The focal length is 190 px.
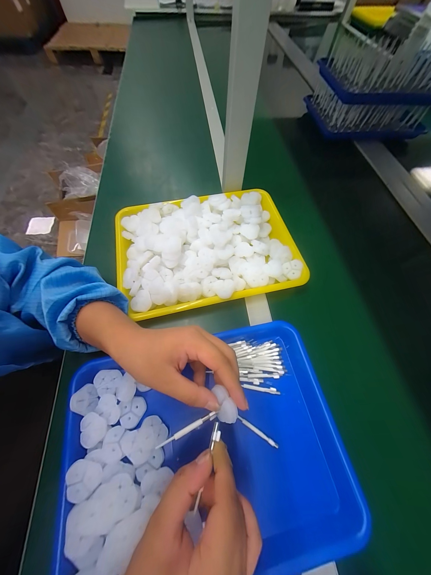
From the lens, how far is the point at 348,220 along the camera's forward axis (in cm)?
86.0

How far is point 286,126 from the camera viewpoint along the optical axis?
32.88 inches

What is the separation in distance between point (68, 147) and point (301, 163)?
1585 mm

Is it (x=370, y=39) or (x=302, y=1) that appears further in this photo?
(x=302, y=1)

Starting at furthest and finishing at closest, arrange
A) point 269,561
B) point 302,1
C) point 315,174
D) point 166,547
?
point 302,1
point 315,174
point 269,561
point 166,547

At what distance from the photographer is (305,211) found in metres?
0.869

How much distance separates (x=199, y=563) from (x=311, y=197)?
97.1 centimetres

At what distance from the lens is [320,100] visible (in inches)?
25.32

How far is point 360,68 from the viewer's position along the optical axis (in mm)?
513

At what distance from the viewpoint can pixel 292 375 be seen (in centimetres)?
29.2

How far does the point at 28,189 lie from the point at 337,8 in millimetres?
2295

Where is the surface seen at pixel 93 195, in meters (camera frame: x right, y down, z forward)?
(-0.478, -0.361, 0.752)

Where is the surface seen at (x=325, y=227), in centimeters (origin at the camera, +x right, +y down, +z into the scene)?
(52.6, -28.5, 92.1)

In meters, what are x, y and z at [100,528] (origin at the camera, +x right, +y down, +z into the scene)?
(-0.116, 0.243, 0.194)

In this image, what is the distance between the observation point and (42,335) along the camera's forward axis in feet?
0.878

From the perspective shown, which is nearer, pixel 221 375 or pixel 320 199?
pixel 221 375

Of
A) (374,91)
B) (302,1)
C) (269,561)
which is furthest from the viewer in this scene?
(302,1)

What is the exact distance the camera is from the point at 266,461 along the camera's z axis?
24.8cm

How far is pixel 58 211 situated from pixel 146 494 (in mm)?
896

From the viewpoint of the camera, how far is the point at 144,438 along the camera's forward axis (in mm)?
236

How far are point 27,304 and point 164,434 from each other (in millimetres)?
243

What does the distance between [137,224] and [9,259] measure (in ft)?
0.641

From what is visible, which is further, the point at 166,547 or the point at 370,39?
the point at 370,39
